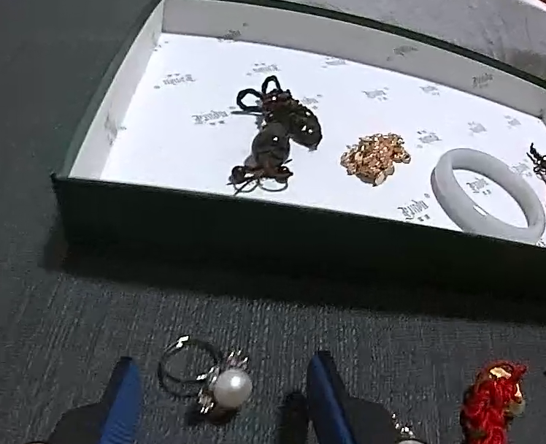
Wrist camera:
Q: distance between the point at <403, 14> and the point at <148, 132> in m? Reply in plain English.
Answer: approx 0.406 metres
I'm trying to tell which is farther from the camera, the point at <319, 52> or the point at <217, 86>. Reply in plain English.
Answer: The farther one is the point at <319, 52>.
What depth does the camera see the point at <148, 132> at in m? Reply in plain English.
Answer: Roughly 0.201 metres.
